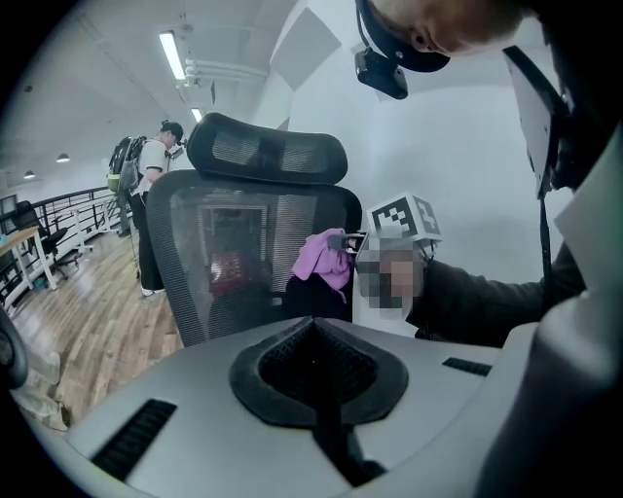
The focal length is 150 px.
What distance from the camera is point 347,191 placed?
1.417 ft

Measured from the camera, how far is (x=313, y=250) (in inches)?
12.95

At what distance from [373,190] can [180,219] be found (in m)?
0.569

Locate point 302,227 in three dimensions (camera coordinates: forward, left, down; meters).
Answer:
(0.405, 0.026, -0.056)

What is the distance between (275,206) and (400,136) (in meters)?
0.454

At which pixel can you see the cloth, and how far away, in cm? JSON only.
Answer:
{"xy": [325, 261], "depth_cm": 31.1}

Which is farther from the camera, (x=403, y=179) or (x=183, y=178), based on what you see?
(x=403, y=179)

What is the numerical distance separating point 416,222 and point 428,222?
26mm

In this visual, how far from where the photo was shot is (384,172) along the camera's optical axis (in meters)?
0.438

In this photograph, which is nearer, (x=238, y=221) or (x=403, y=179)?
(x=238, y=221)

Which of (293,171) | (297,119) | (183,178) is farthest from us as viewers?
(297,119)

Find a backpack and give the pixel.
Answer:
[129,168]

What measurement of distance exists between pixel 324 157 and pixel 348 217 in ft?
0.634

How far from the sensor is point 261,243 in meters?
0.353

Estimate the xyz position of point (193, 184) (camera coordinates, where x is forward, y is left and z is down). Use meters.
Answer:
(0.250, 0.254, -0.135)

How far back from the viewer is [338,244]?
0.262 metres

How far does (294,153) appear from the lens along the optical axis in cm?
33.2

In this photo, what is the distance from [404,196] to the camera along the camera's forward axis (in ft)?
0.500

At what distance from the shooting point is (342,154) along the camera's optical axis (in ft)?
1.154
